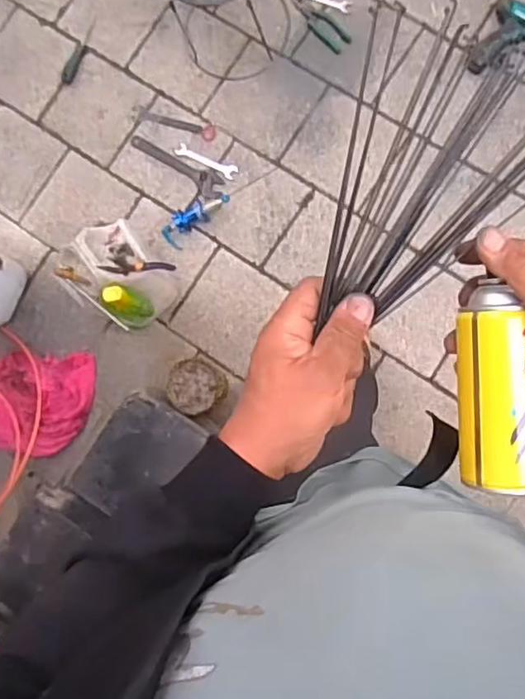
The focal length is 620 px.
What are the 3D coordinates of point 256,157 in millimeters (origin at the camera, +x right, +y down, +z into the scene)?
(-11, -487, 1566)

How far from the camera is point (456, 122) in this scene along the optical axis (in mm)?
1481

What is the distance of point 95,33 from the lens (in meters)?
1.654

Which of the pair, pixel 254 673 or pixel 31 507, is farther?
pixel 31 507

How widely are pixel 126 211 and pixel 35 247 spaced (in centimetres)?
25.3

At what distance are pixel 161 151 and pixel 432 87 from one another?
692 mm

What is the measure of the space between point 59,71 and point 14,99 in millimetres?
141

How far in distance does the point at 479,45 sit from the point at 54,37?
109.9 centimetres

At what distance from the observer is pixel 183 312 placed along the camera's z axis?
5.125 feet

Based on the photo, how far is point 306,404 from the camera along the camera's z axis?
413 mm

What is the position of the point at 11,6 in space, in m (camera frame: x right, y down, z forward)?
(-0.666, -0.920, 1.696)

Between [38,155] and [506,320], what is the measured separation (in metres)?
1.519

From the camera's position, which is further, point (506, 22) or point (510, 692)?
point (506, 22)

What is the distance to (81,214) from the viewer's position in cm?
163.1

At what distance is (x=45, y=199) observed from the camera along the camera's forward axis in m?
1.648

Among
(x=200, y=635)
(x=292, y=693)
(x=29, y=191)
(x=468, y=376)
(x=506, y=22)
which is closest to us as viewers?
(x=292, y=693)

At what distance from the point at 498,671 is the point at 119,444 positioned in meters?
1.207

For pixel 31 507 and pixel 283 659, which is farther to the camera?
pixel 31 507

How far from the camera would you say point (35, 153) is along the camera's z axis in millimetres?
1658

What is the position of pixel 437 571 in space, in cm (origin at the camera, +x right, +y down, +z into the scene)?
(8.9, 11.2, 31.0)

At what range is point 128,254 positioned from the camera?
132.2 centimetres

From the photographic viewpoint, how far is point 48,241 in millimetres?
1642

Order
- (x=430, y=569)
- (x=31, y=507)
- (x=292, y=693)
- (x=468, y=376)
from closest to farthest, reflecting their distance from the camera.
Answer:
1. (x=292, y=693)
2. (x=430, y=569)
3. (x=468, y=376)
4. (x=31, y=507)
